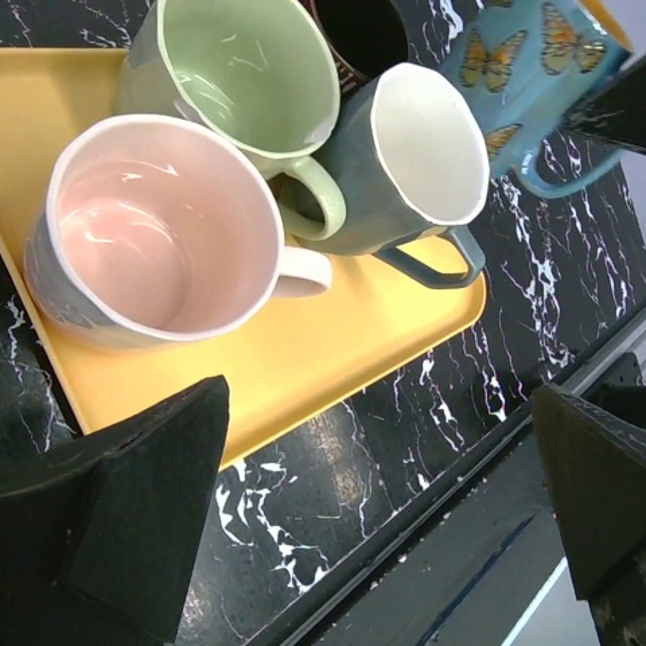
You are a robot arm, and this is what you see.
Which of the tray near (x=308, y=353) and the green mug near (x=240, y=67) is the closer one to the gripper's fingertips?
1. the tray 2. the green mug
1. the tray

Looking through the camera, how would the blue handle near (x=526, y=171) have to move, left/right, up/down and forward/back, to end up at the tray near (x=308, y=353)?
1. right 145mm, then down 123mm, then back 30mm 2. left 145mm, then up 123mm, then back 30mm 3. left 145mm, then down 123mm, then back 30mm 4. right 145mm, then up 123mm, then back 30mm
3. left 145mm, then down 123mm, then back 30mm

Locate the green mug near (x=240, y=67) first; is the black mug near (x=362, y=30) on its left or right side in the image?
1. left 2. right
2. right

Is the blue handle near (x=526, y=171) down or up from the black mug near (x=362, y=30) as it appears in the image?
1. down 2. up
1. down

